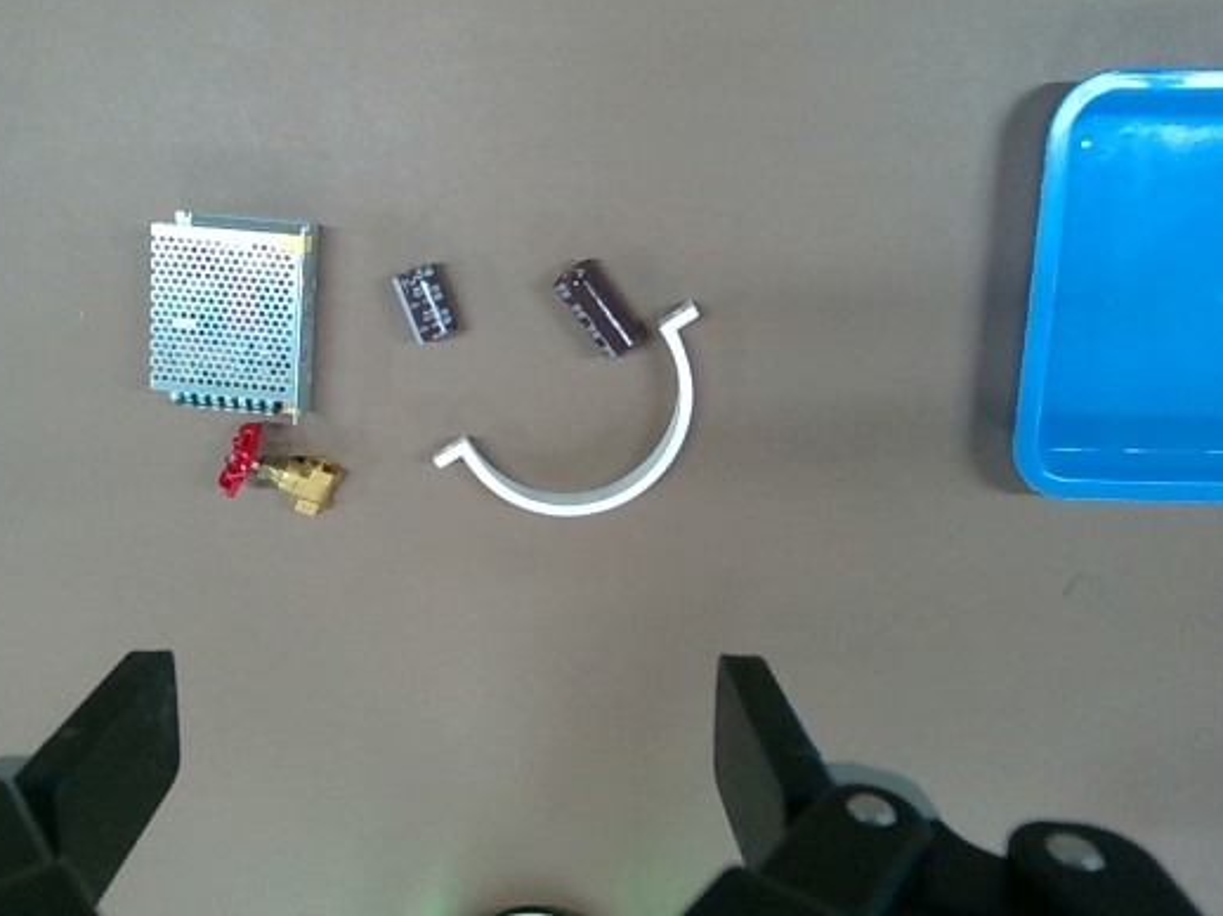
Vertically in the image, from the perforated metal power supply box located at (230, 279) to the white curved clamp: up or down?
down
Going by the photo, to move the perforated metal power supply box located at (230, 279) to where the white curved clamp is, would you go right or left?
right
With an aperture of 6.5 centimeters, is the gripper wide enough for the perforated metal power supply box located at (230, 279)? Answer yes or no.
No.
